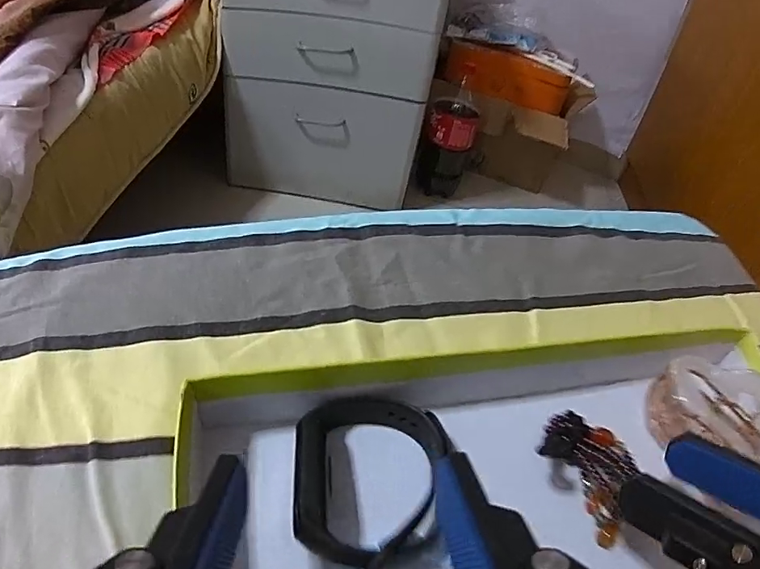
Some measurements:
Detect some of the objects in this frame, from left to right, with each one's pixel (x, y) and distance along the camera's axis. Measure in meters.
cola bottle: [447, 139]; 0.953 m
orange box: [510, 76]; 0.940 m
clear plastic bag: [510, 25]; 0.967 m
brown beaded hair clip: [603, 462]; 0.169 m

